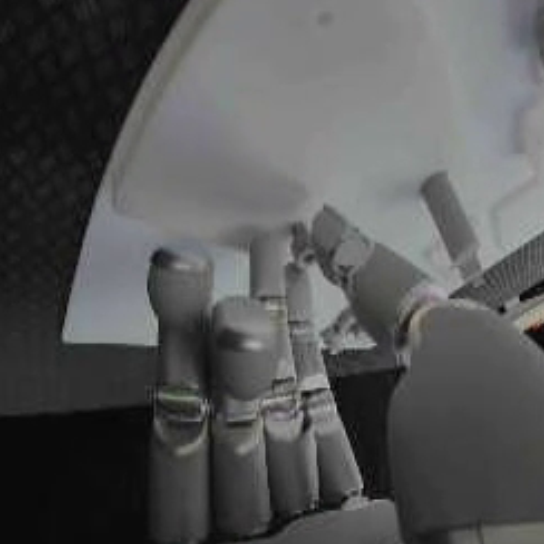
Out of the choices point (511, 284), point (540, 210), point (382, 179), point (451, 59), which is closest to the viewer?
point (451, 59)

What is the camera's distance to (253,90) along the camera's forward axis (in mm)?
88

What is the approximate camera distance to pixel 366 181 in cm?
13.0

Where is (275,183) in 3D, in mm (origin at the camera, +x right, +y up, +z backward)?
(1, 28, -119)

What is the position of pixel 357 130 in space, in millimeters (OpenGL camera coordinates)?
(30, 44, -107)

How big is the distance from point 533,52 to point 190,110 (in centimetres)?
14.8

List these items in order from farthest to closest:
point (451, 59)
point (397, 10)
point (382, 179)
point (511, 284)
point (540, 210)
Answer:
point (511, 284) → point (540, 210) → point (382, 179) → point (451, 59) → point (397, 10)

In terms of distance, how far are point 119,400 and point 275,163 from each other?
0.866 feet

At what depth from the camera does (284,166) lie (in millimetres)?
113

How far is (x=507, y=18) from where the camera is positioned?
8.2cm

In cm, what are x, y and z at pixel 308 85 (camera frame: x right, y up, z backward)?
(0.9, 4.8, -9.1)

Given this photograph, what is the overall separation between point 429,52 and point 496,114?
74 mm

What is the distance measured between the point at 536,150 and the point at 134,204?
9.08 inches

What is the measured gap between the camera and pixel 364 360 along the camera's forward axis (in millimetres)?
495

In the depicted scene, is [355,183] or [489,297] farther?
[489,297]

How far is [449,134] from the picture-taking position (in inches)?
4.54

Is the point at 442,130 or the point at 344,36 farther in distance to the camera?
the point at 442,130

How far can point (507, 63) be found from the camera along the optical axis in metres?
0.10

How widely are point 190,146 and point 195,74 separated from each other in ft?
0.07

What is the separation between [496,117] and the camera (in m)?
0.12

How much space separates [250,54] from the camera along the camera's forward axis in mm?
79

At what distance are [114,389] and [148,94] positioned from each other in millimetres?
233

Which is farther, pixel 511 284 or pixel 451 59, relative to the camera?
pixel 511 284
